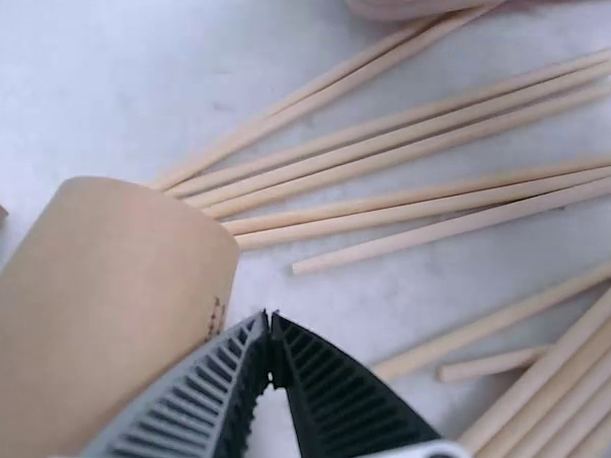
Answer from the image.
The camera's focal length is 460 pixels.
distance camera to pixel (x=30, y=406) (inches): 4
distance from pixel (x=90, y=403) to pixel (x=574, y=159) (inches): 7
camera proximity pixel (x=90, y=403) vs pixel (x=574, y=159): pixel (x=90, y=403)
